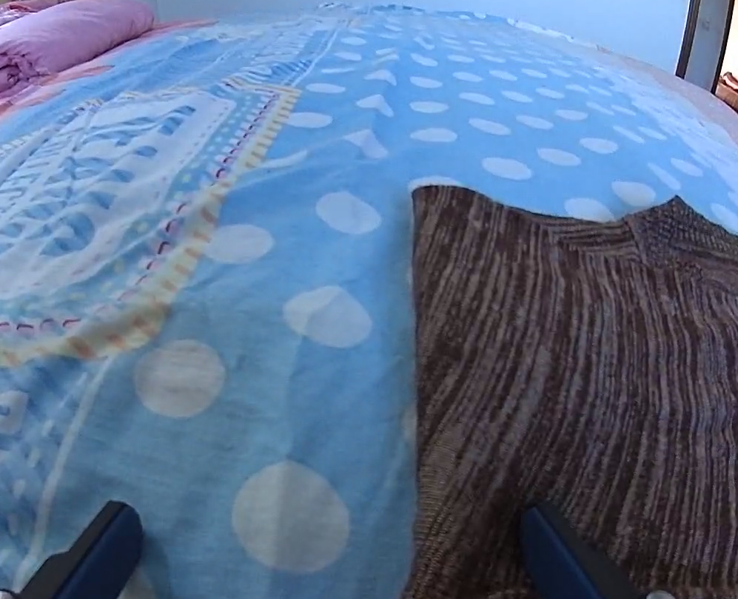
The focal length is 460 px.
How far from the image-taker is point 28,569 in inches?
3.02

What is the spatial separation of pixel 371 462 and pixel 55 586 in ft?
0.270

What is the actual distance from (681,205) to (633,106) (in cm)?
32.3

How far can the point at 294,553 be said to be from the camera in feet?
0.305

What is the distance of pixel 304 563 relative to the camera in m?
0.091

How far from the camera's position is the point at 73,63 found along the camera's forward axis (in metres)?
0.607

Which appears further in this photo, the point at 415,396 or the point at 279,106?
the point at 279,106

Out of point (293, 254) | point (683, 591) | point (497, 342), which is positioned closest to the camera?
point (683, 591)

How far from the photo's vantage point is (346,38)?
537mm

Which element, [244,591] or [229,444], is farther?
[229,444]

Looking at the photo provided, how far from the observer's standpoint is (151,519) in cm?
9.5

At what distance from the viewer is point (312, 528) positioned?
9.8cm

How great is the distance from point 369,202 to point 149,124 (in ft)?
0.663

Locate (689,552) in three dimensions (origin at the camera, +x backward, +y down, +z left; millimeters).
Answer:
(-88, 64, -93)

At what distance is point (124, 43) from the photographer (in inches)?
30.95

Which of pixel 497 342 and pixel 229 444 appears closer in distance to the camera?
pixel 229 444

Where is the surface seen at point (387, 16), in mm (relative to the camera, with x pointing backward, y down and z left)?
(-795, -580, -52)

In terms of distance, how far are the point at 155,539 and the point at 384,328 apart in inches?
3.77

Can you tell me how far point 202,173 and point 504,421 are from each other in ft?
0.648

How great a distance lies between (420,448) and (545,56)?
701mm

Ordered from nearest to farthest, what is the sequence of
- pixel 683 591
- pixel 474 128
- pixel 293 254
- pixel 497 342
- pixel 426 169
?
pixel 683 591
pixel 497 342
pixel 293 254
pixel 426 169
pixel 474 128

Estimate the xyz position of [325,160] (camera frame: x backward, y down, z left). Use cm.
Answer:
(-24.2, -7.7, 2.2)

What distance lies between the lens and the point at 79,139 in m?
0.291
